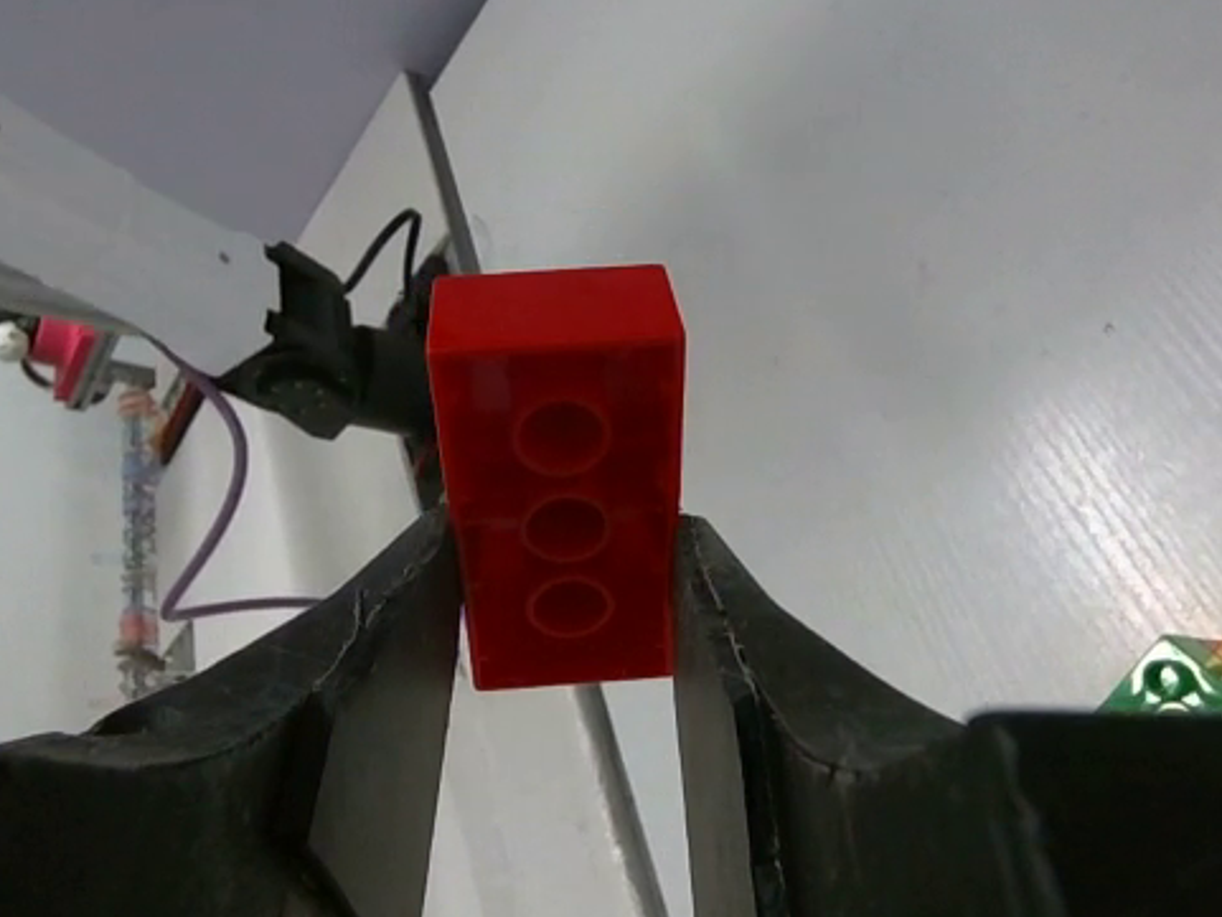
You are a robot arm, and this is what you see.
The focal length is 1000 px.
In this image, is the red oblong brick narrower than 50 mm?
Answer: yes
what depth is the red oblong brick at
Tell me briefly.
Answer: Estimated at 131 mm.
